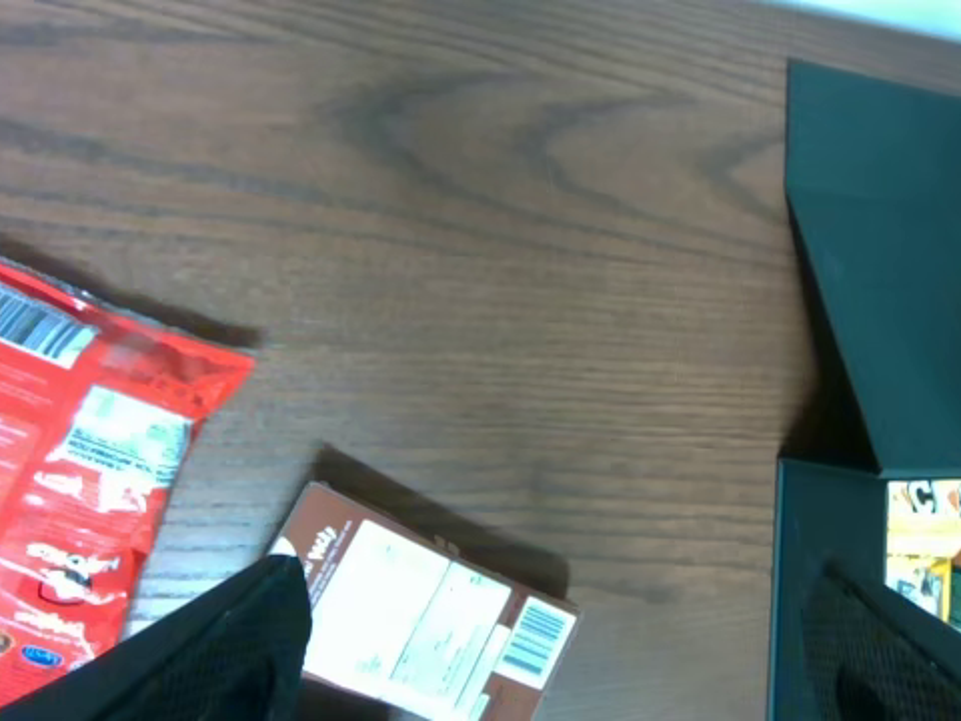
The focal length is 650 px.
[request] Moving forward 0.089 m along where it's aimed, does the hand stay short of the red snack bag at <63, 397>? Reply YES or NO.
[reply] YES.
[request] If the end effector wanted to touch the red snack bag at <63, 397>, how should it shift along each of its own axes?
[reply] Left by 191 mm, down by 51 mm, forward by 149 mm.
